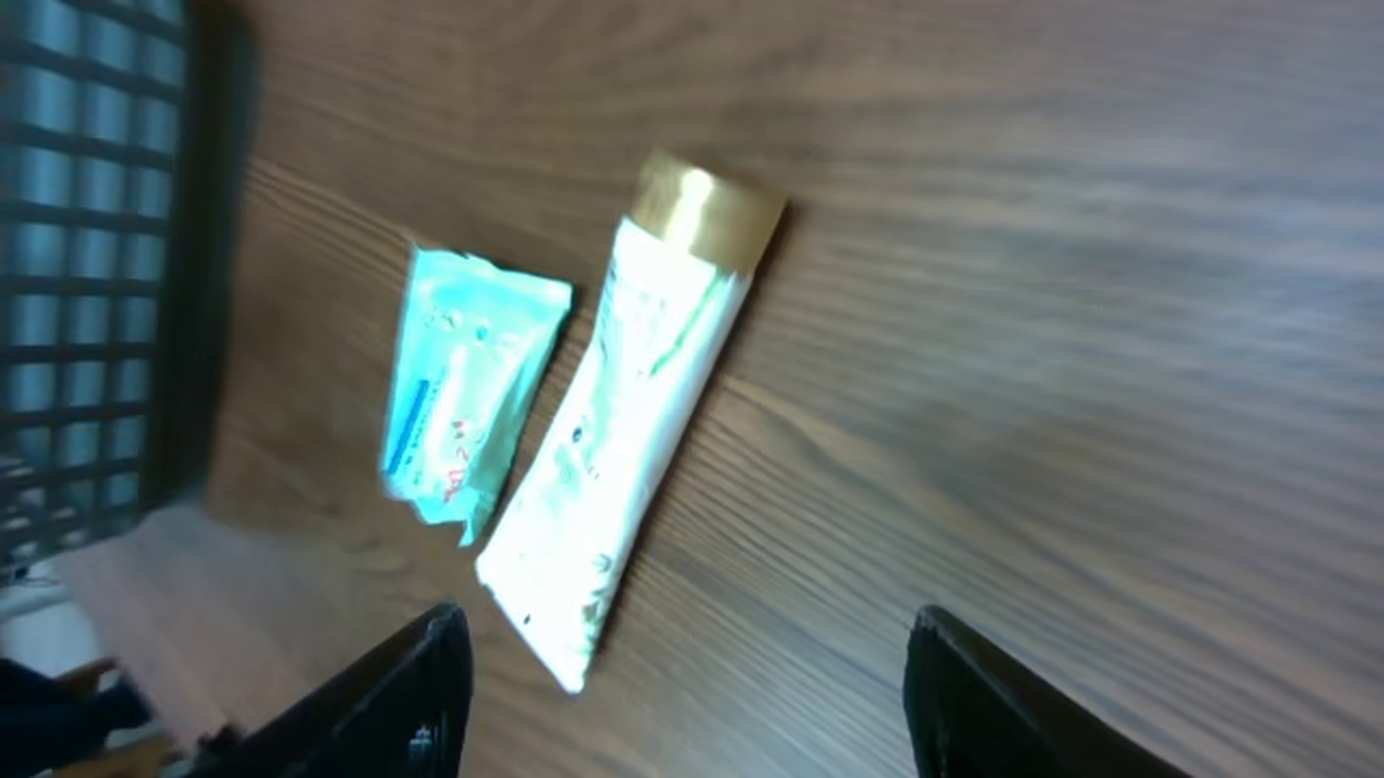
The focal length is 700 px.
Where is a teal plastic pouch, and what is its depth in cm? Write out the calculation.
Location: (483, 312)
Endpoints: (422, 517), (494, 268)
Size in the image = √((494 - 422)² + (517 - 268)²) = 259 px
True size ≈ 11.6 cm
Distance = focal length · true size / size in the image = 700 · 11.6 / 259 = 31.4 cm
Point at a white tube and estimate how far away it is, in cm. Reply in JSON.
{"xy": [695, 234], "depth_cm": 21.8}
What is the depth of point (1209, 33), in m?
0.185
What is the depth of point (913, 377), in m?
0.228
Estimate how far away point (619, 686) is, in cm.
29.5
